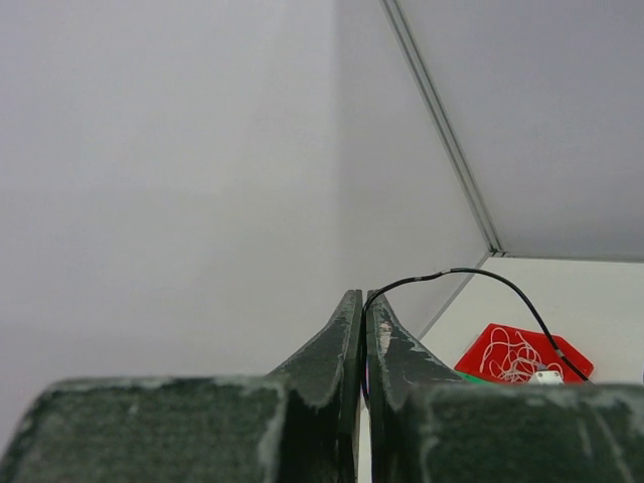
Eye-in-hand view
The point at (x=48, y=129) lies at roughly 62.8 cm from the camera.
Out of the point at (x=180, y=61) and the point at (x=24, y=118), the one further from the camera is the point at (x=180, y=61).
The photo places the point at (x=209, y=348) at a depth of 74.4 cm.
